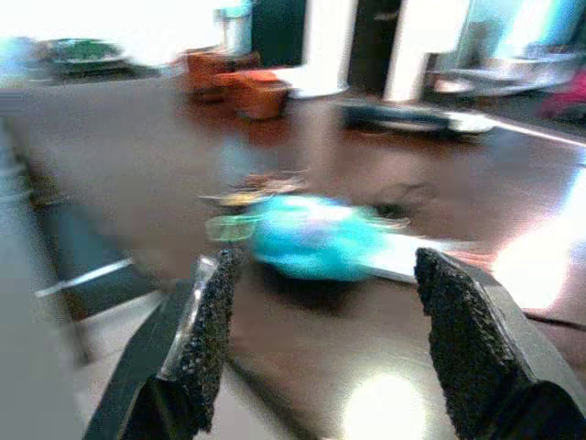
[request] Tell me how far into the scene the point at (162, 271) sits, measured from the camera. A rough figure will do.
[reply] Measured from the camera, the point at (162, 271) is 10 in away.
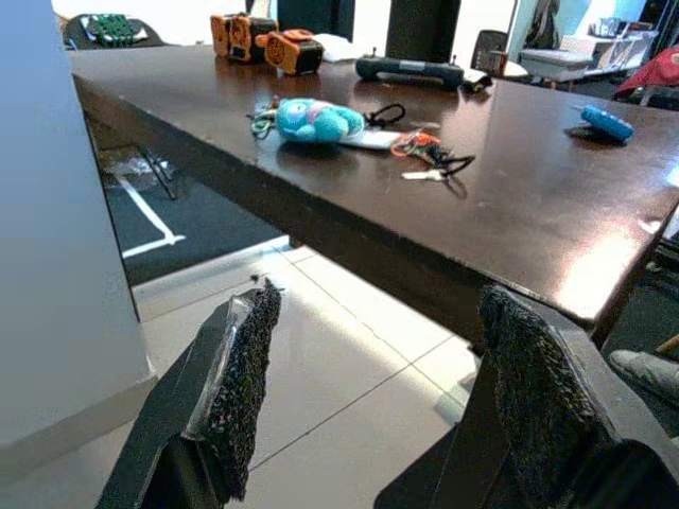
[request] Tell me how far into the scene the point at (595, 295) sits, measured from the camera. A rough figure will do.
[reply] Measured from the camera, the point at (595, 295) is 9 in away.
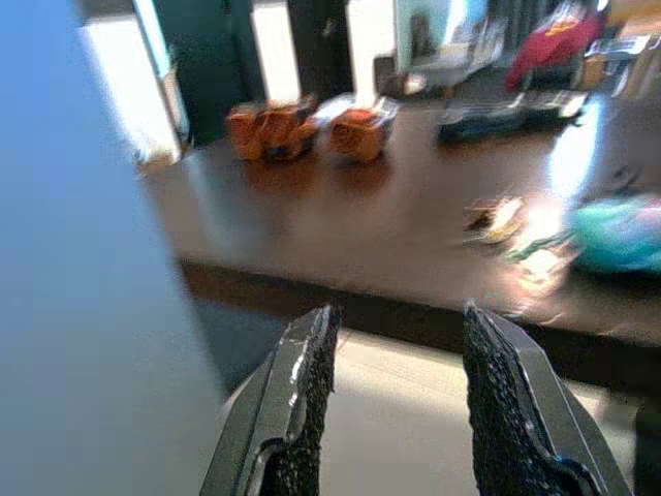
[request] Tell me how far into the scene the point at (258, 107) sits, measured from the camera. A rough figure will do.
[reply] Measured from the camera, the point at (258, 107) is 31 in away.
